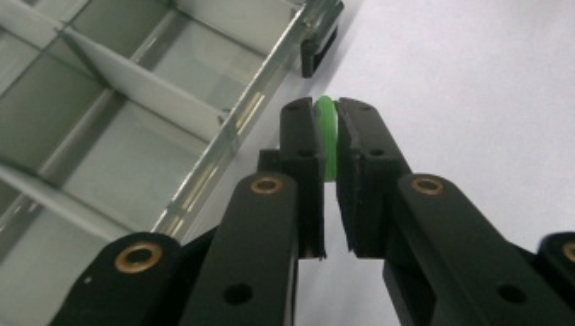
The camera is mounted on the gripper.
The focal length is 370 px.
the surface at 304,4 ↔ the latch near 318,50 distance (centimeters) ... 2.0
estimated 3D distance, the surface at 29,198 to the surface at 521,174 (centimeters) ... 20.7
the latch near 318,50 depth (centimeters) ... 14.6
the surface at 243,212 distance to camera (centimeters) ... 6.6
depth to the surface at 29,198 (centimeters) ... 14.8
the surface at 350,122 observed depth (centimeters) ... 9.2
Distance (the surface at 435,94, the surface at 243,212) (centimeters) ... 13.7
